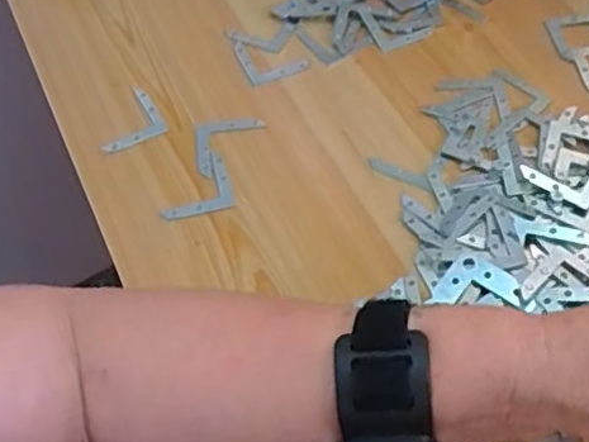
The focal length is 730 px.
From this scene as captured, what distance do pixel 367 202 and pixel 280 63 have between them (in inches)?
5.11

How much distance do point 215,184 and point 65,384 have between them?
17.0cm

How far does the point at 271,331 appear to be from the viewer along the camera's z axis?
29.0 cm

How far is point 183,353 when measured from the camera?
0.291 meters

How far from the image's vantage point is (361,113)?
1.490ft

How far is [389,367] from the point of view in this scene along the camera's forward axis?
0.896 ft

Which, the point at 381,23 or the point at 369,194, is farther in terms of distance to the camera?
the point at 381,23

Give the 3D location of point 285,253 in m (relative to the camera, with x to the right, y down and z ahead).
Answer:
(-0.005, 0.018, 0.397)

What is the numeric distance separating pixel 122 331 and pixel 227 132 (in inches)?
7.11

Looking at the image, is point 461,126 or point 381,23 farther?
point 381,23

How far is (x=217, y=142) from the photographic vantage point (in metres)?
0.444

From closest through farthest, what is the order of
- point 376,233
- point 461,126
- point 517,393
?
point 517,393 < point 376,233 < point 461,126

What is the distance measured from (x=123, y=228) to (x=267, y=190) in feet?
0.275

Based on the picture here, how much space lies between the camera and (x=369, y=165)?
1.418ft

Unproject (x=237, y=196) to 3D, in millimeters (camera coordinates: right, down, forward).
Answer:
(-33, -14, 421)

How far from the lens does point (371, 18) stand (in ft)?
1.672

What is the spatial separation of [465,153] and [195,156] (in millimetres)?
161

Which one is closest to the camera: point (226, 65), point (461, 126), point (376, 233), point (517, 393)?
point (517, 393)

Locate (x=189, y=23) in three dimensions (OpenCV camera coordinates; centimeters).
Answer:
(-7.3, -13.7, 50.8)

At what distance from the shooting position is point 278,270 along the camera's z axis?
39.3 centimetres

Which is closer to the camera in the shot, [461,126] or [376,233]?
[376,233]

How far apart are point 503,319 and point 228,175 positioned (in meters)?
0.208

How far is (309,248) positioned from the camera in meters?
0.398
